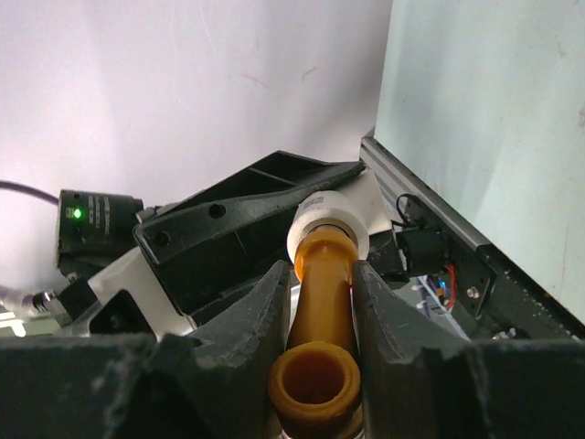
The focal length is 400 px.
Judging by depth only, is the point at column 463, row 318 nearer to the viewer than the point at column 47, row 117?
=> Yes.
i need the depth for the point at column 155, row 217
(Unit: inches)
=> Its depth is about 8.8in.
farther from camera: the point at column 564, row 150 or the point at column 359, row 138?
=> The point at column 359, row 138.
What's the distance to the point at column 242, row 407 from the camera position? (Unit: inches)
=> The point at column 242, row 407 sits about 2.5in away.
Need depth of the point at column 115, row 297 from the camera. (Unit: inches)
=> That's 8.6in.
